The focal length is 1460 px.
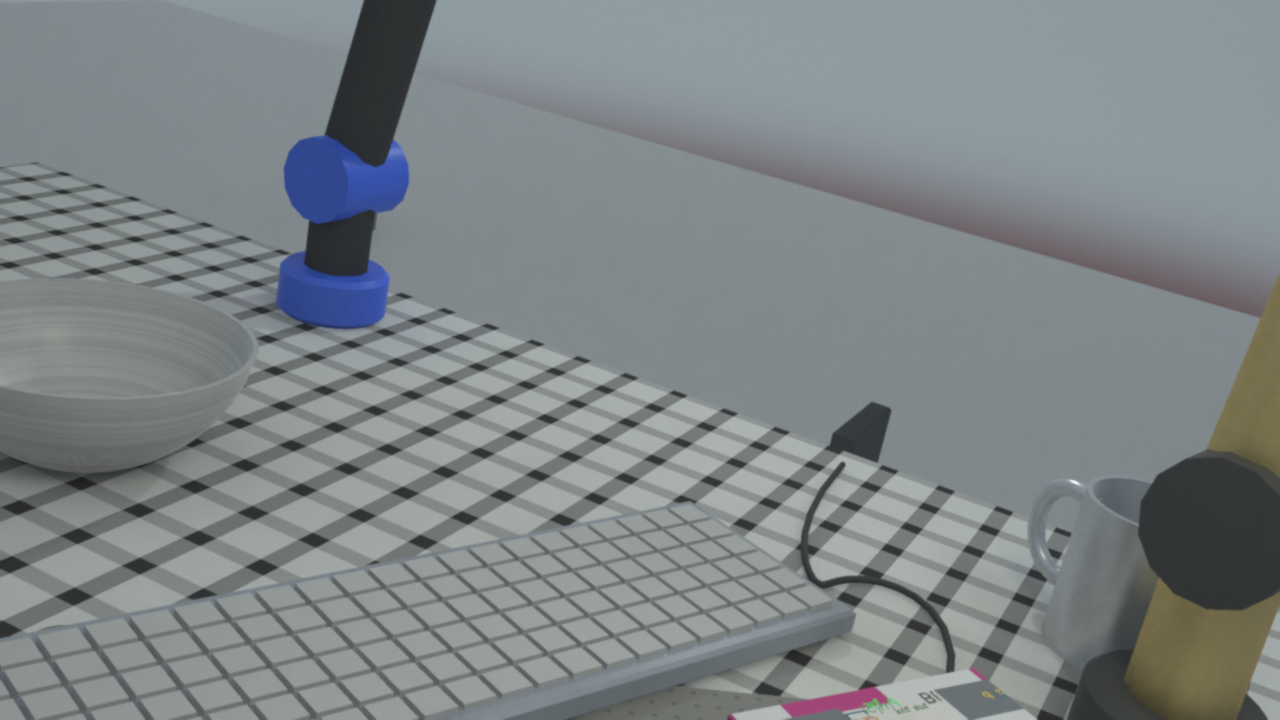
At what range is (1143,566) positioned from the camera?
738 millimetres

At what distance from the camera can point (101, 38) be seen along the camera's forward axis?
5408mm

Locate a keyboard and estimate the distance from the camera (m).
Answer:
(441, 633), 0.646 m

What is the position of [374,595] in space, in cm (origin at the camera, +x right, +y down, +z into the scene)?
(-12.1, 10.7, 66.5)

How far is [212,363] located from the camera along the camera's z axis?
835mm

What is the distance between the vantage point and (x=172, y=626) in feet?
2.006

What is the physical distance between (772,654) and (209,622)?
0.869ft

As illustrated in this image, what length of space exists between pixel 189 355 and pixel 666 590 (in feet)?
1.054

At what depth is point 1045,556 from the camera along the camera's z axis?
823 mm

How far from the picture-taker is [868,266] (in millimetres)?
4382

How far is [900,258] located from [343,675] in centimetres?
408.2

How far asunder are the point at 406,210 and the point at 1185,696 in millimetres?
3503

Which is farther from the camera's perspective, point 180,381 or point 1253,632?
point 180,381

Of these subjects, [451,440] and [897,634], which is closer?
[897,634]

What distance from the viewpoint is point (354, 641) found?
62.7 centimetres

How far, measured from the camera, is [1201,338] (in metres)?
4.326

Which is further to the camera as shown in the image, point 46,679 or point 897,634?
point 897,634

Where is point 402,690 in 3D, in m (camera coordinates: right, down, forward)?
(-0.097, 0.135, 0.600)
